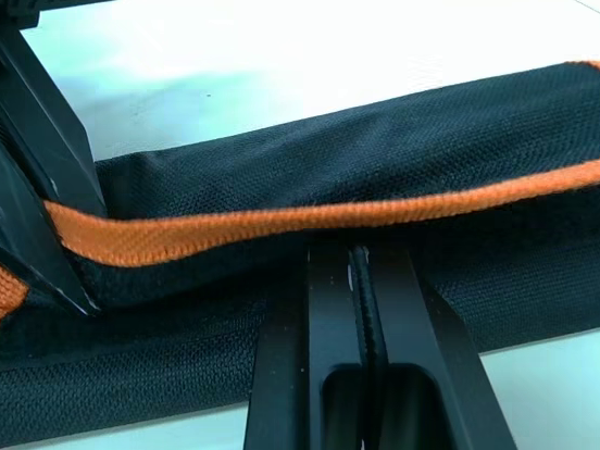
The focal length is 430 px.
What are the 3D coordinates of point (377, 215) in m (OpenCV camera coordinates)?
(0.015, -0.002, 0.081)

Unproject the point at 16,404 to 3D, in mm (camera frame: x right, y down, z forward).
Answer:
(-59, 37, 89)

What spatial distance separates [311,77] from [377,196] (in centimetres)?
9.5

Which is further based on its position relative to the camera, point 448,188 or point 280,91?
point 280,91

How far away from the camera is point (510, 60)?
17.5 cm

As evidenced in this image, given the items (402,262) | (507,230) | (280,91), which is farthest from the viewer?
(280,91)

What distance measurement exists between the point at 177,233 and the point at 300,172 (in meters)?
0.032

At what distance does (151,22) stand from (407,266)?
0.177 meters

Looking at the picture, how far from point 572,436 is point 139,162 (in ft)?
0.396

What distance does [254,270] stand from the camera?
0.309 feet

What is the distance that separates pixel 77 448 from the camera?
90 mm

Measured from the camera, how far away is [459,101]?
107 millimetres

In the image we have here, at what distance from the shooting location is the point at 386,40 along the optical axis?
7.23 inches

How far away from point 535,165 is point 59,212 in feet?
0.326

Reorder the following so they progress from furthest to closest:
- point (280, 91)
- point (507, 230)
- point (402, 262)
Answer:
1. point (280, 91)
2. point (507, 230)
3. point (402, 262)

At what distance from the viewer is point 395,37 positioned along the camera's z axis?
18.6cm

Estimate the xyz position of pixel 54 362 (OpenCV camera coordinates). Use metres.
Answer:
(-0.052, 0.029, 0.091)

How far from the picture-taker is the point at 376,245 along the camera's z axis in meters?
0.083

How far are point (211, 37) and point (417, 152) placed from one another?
13.3 cm

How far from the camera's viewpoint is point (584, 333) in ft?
0.328

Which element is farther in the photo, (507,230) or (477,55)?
(477,55)

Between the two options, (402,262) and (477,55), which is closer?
(402,262)

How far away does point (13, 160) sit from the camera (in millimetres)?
91
